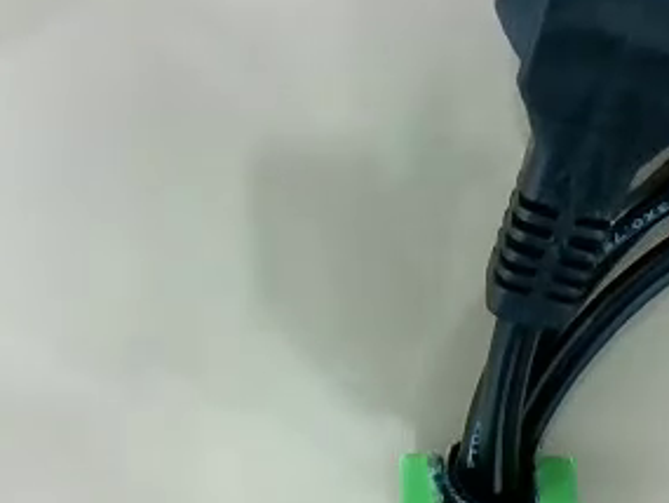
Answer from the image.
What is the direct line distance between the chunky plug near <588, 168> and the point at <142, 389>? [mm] 105
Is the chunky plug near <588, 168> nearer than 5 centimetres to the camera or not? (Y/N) N
